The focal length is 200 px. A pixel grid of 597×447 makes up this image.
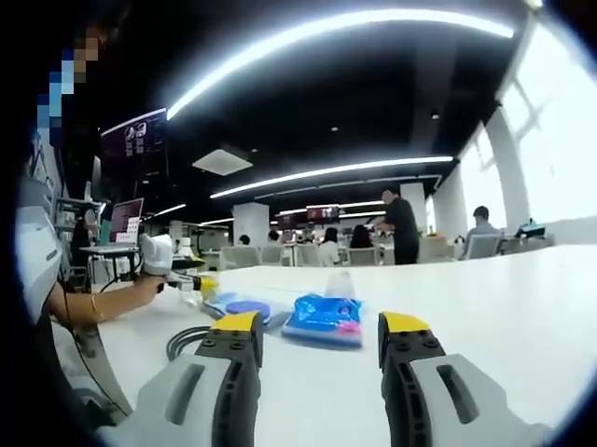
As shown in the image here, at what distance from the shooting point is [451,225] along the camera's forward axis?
4163mm

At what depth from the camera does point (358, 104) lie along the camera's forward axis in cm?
262.9

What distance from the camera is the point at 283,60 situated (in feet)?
5.66

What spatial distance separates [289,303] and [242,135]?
3448 millimetres

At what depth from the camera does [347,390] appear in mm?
149

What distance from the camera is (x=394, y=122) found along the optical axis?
2.99 meters

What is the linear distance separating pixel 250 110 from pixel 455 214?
4.77 metres

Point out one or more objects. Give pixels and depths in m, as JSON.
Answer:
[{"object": "blue packet", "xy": [326, 319], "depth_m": 0.275}]

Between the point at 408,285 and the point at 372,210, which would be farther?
the point at 372,210

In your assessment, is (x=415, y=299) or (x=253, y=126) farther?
(x=253, y=126)

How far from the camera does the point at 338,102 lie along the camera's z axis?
2.58 m

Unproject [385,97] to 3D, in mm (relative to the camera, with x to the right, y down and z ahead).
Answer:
(1030, -1966, 2419)

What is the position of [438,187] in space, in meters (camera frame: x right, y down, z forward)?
(3.607, -1.152, 5.047)

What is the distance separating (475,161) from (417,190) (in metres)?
2.37

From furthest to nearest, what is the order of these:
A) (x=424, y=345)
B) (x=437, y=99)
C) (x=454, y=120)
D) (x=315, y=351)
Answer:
1. (x=454, y=120)
2. (x=437, y=99)
3. (x=315, y=351)
4. (x=424, y=345)

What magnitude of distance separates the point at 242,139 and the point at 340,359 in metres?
3.78

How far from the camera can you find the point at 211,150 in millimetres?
3083

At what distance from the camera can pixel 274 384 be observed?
0.16 m
